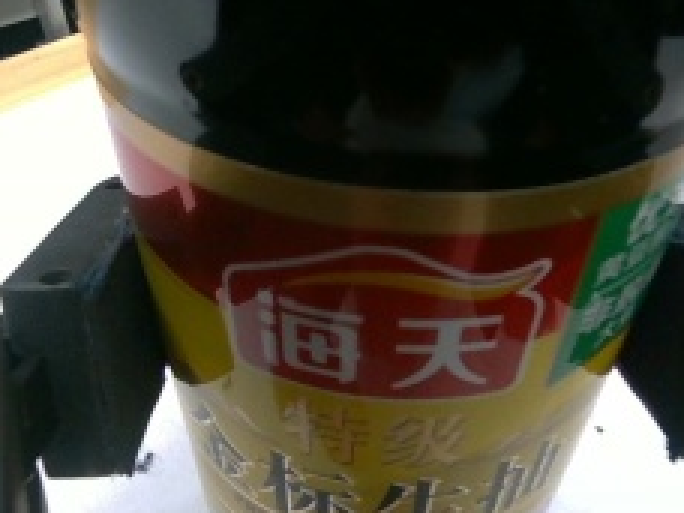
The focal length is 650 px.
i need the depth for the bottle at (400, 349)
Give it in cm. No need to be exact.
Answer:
6
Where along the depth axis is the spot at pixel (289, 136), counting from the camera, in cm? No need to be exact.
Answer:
5
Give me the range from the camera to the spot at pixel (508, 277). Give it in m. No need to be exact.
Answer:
0.06
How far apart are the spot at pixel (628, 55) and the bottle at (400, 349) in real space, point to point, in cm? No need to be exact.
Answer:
3
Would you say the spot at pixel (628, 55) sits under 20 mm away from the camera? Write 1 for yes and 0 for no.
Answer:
0
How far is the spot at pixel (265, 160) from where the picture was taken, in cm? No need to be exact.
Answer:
5
